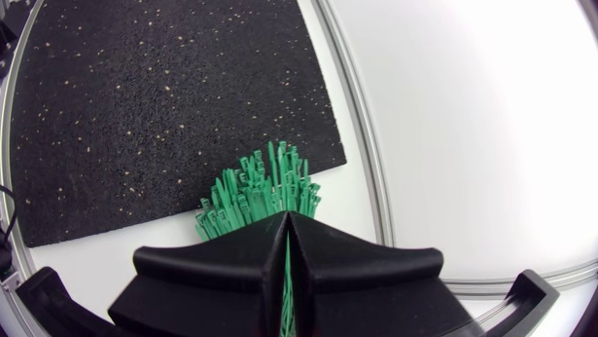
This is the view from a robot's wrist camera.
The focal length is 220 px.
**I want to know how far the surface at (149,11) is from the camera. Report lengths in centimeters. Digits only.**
22.1

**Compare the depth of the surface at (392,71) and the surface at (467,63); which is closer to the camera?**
surface at (467,63)

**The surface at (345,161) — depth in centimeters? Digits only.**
46.2

